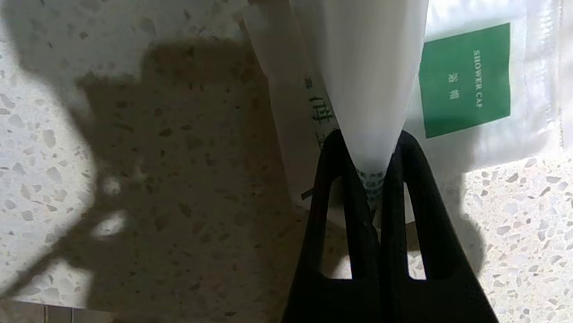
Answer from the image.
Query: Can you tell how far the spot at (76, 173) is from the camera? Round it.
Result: 15 centimeters
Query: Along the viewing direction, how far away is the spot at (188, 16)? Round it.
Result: 13 centimeters
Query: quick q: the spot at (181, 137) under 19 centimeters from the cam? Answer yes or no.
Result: Yes
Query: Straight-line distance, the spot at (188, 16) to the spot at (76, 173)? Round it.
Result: 6 centimeters
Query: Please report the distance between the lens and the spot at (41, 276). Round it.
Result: 17 centimeters
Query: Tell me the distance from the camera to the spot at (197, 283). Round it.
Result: 17 centimeters
